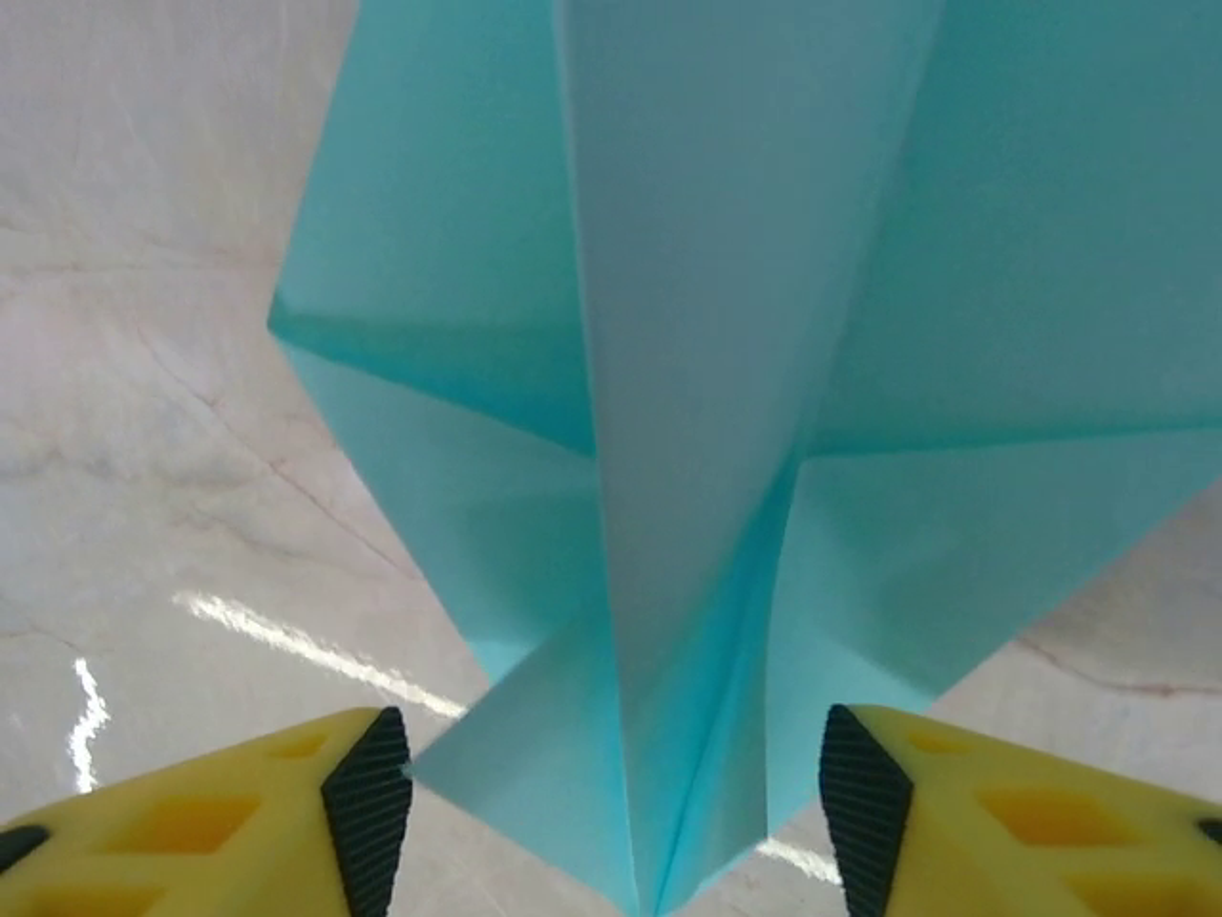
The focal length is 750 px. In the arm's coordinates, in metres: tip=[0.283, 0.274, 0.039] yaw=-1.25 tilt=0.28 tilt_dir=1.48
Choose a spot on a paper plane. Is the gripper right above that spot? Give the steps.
Paper plane: at (726, 383)
Where the gripper would land: (623, 719)
Offset right in the picture ~ 0.010 m
Offset up in the picture ~ 0.043 m
Picture right, in the arm's axes = (cos(yaw), sin(yaw)) = (cos(-1.25), sin(-1.25)) = (0.315, -0.949)
Picture up, in the arm's axes = (-sin(yaw), cos(yaw)) = (0.949, 0.315)
Move = offset right * picture right + offset up * picture up = 0.010 * (0.315, -0.949) + 0.043 * (0.949, 0.315) = (0.044, 0.004) m
Goal = tip + move = (0.283, 0.274) + (0.044, 0.004) = (0.327, 0.278) m
Length of the move = sqrt(0.044**2 + 0.004**2) = 0.044 m
Lined up (within 0.02 m)? 0.044 >= 0.02, so no
